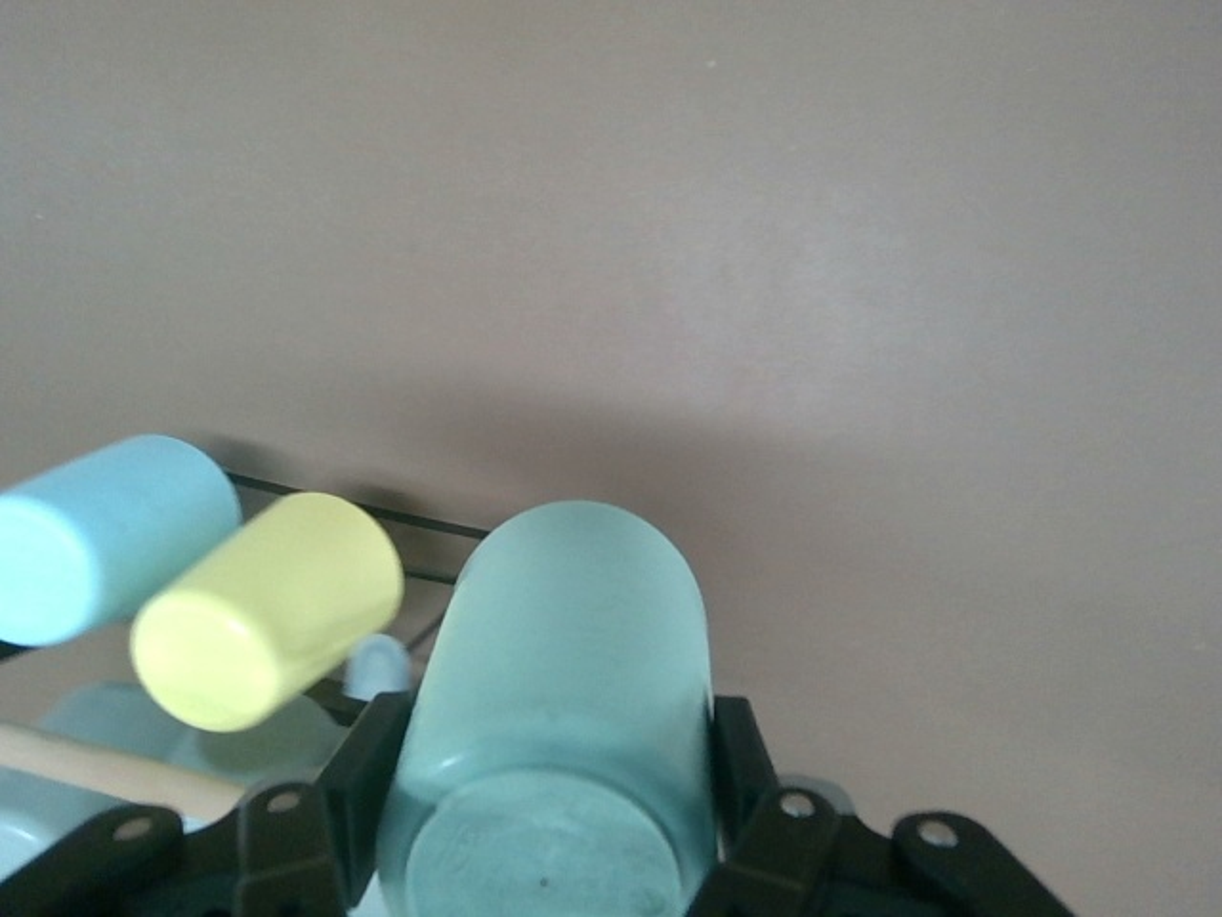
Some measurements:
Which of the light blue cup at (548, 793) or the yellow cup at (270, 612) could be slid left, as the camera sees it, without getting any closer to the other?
the yellow cup

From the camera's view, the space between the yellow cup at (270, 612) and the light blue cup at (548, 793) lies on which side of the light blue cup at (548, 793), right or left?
left

